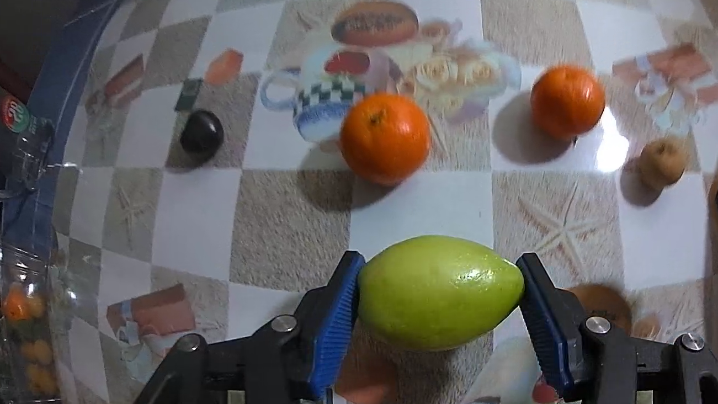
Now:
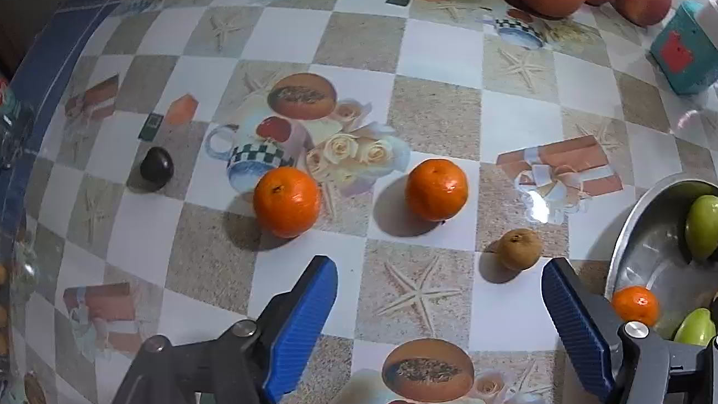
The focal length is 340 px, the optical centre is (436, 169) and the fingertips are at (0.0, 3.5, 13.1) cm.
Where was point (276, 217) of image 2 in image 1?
[379, 156]
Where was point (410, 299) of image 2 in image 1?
[555, 239]
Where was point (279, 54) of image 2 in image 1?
out of view
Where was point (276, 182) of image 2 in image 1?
[372, 110]
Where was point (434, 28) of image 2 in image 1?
out of view
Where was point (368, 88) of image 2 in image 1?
[452, 5]
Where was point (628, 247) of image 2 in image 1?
out of view
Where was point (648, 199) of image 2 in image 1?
out of view
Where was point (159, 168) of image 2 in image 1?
[205, 133]
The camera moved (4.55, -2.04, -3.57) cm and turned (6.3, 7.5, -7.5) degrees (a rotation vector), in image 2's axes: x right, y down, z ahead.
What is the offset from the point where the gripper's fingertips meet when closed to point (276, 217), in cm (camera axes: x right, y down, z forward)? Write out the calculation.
Same point in image 1: (379, 156)
Lens distortion: too large to triangulate
Estimated depth ≈ 16.6 cm
Right of the camera ≈ -8.6 cm
Down from the camera ≈ 2.6 cm
From the fingertips = (right, down, depth) - fingertips = (-8.6, 2.6, 16.6) - (0.0, 3.5, 13.1) = (-8.6, -0.9, 3.5) cm
Would closing now pinch that exact spot? no
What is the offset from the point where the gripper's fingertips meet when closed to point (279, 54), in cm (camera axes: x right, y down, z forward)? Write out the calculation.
Same point in image 1: out of view, so can't triangulate
Estimated depth ≈ 24.0 cm
Right of the camera ≈ -12.6 cm
Down from the camera ≈ -9.2 cm
From the fingertips = (right, down, depth) - fingertips = (-12.6, -9.2, 24.0) - (0.0, 3.5, 13.1) = (-12.6, -12.7, 10.9) cm
Would closing now pinch that exact spot? no
